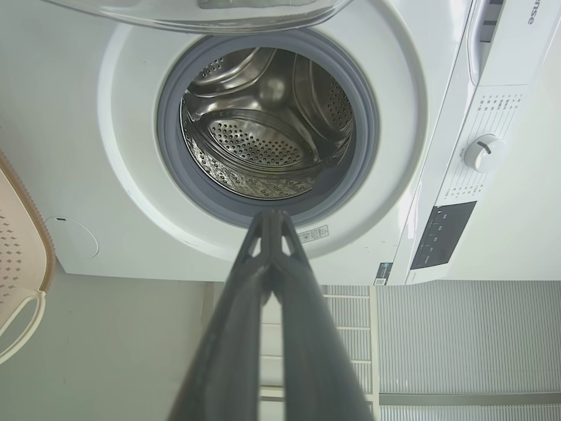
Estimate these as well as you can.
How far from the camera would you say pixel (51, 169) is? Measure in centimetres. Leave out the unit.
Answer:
47.5
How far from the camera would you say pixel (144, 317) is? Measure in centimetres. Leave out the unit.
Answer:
106.2
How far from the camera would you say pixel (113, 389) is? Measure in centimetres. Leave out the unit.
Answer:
86.9
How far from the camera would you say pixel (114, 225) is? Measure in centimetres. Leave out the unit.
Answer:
54.2
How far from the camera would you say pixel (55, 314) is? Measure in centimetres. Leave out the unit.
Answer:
64.2
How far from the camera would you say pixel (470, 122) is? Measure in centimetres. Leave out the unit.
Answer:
41.6
